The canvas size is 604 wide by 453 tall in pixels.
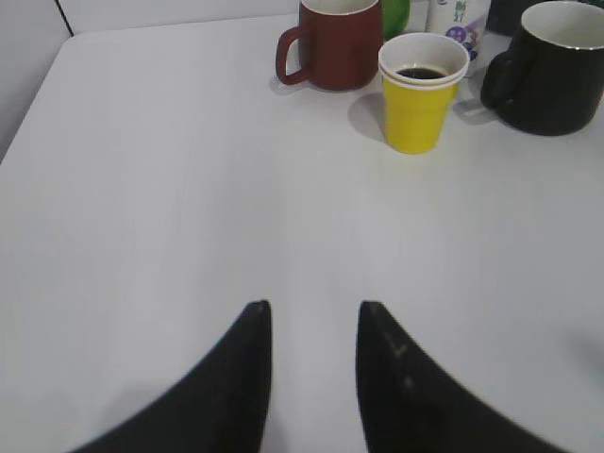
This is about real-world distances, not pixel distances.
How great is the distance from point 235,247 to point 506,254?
0.20m

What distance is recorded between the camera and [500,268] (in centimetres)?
32.8

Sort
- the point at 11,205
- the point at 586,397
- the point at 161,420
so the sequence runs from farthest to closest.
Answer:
the point at 11,205 > the point at 586,397 > the point at 161,420

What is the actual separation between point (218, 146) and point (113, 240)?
13.0cm

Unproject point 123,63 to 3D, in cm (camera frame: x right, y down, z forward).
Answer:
(-21.0, -17.3, 54.9)

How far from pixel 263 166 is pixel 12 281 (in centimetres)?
21.3

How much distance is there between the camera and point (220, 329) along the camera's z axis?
0.31 m

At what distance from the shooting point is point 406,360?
0.284 feet

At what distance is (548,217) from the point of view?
14.03 inches

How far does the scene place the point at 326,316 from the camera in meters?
0.31

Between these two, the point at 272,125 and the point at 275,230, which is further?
the point at 272,125

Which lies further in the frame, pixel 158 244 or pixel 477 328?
pixel 158 244

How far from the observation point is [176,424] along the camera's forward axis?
6.9cm

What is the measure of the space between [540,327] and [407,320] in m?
0.08

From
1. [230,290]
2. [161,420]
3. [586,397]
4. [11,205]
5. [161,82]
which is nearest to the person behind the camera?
[161,420]

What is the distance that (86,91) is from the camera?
0.51 m

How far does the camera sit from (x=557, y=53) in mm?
373

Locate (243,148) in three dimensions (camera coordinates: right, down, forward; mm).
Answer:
(-55, -58, 434)

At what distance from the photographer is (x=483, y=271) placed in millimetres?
327

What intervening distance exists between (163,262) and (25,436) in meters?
0.13

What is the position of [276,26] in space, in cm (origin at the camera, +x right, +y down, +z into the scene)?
(-3.2, -23.3, 59.1)

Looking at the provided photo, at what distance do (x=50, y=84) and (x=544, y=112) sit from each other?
0.51 meters

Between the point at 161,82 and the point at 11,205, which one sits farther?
the point at 161,82
